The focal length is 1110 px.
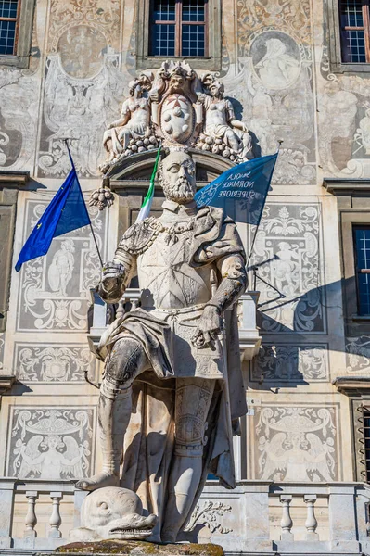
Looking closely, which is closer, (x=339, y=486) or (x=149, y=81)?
(x=339, y=486)

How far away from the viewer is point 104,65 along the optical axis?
707 inches

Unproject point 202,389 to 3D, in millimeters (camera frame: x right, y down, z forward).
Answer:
(108, 685, 6836)

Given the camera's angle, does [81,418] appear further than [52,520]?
Yes

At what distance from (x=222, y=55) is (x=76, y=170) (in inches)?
121

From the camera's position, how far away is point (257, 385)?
1606cm

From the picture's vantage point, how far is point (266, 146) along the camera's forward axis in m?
17.5

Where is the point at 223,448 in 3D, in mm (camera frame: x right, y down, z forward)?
(236, 1062, 6918)

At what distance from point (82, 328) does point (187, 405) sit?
31.8ft

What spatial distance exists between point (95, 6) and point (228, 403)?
498 inches

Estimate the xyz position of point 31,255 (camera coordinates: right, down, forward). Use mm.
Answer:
(-2129, -316, 15508)

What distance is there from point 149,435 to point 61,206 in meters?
9.43

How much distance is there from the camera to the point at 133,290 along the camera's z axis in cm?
1562

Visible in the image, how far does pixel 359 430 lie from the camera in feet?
52.0

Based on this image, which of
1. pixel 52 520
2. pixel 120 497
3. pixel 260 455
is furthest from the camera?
pixel 260 455

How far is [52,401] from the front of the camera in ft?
52.3

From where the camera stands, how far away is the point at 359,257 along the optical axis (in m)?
17.0

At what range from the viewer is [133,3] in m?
18.4

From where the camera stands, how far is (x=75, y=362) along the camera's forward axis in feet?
53.0

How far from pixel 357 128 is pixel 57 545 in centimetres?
858

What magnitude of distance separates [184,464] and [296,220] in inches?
421

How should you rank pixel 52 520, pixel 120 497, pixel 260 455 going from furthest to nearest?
1. pixel 260 455
2. pixel 52 520
3. pixel 120 497

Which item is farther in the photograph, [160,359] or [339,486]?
[339,486]
